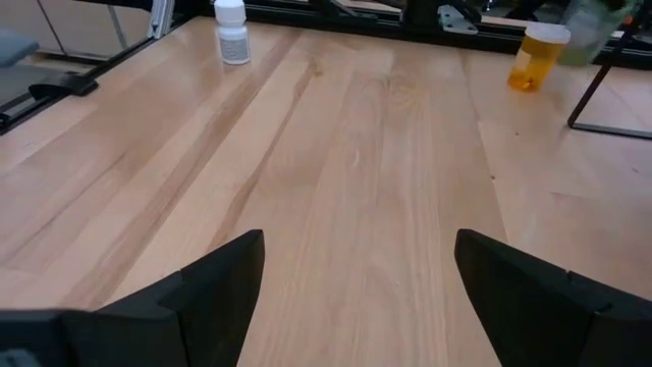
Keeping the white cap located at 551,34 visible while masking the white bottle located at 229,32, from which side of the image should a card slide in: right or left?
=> Left.
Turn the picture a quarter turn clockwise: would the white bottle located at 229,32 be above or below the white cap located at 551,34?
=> Above.
